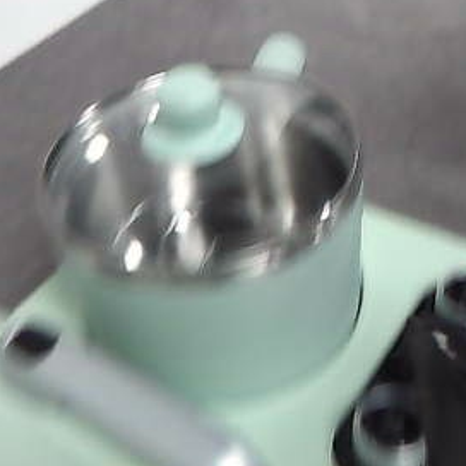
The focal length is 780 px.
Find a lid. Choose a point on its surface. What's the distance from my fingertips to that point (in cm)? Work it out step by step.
Where the fingertips would meet: pixel (204, 342), depth ≈ 12.3 cm
Lid: pixel (206, 172), depth ≈ 37.9 cm
Forward = object depth − fingertip depth = 37.9 − 12.3 = 25.6 cm
Right of the fingertips ≈ 0.3 cm
Down from the fingertips ≈ -2.1 cm
Straight-line distance = √(forward² + right² + down²) = √(25.6² + 0.3² + (-2.1)²) = 25.7 cm
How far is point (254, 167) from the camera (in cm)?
40.4
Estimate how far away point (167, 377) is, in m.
0.373
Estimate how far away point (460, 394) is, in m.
0.099
